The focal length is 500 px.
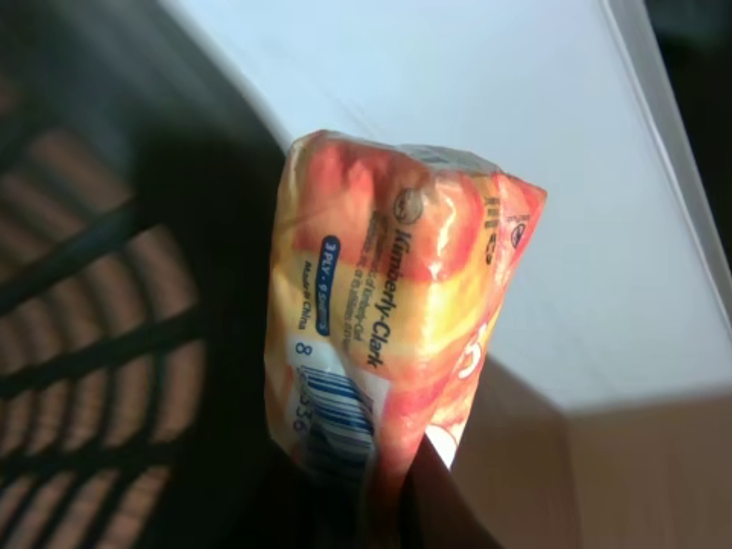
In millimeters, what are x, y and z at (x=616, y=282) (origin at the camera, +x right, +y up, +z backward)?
(351, -12, -707)

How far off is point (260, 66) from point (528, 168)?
0.277m

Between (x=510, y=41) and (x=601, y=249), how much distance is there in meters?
0.343

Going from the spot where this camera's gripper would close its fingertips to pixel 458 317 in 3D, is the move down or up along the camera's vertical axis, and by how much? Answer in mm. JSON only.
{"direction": "up", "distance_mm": 28}

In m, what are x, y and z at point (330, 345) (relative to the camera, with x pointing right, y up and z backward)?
(-0.005, -0.011, -0.074)

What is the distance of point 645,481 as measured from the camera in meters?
1.040

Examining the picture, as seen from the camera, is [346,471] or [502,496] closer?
[346,471]

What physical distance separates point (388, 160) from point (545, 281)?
26.81 inches

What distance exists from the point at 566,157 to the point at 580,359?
22.35 inches

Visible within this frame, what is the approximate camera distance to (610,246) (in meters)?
0.627

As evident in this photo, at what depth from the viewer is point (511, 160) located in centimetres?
49.4

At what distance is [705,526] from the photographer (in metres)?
0.951

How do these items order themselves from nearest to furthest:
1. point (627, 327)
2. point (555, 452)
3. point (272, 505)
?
point (272, 505), point (627, 327), point (555, 452)

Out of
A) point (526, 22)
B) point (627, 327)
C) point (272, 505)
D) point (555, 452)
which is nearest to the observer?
point (272, 505)

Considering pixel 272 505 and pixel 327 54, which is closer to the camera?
pixel 272 505

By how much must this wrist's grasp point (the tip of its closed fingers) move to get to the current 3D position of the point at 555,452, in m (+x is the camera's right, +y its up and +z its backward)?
(0.419, -0.355, -1.001)

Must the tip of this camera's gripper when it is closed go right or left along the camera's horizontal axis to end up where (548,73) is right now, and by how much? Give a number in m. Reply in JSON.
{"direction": "right", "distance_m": 0.154}

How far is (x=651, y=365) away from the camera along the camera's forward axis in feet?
3.179

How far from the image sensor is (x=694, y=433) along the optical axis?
1.024m

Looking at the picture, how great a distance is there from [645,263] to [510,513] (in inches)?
18.29

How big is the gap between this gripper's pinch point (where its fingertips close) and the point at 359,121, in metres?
0.392

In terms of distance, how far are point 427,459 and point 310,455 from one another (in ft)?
0.062

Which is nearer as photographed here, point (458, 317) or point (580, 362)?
point (458, 317)

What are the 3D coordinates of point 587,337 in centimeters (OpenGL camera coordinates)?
(38.0, -10.9, -86.6)

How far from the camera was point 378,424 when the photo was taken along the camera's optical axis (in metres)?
0.072

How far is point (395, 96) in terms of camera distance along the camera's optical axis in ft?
1.393

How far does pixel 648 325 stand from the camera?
820mm
